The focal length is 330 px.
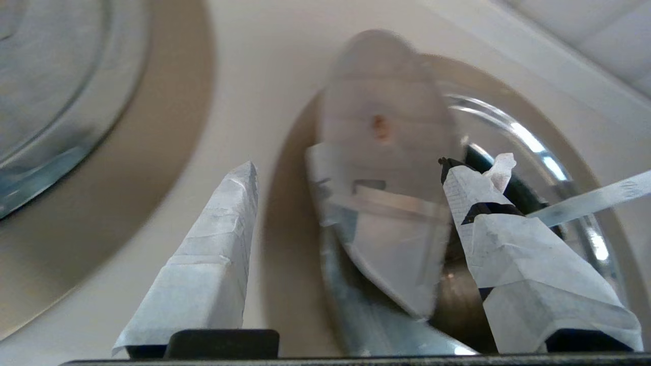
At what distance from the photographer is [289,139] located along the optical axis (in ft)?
0.60

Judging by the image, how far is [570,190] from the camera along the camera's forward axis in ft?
0.86

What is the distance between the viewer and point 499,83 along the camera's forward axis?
0.903ft

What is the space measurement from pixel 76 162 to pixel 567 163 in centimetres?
34.0

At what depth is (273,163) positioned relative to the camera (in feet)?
0.57

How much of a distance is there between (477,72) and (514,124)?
5.3 cm

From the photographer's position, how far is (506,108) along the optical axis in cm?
26.5

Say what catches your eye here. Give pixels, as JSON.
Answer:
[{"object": "lid", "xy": [402, 214]}]

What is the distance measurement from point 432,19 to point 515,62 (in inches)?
3.77

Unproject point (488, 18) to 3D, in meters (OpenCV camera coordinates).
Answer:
(0.139, -0.143, 0.279)

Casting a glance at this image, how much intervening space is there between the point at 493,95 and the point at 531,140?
1.86 inches

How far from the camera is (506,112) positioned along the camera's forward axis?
262 millimetres

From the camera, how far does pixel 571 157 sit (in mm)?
280

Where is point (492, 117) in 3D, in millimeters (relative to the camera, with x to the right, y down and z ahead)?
(129, -52, 254)

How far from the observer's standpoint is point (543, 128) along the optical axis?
0.28m
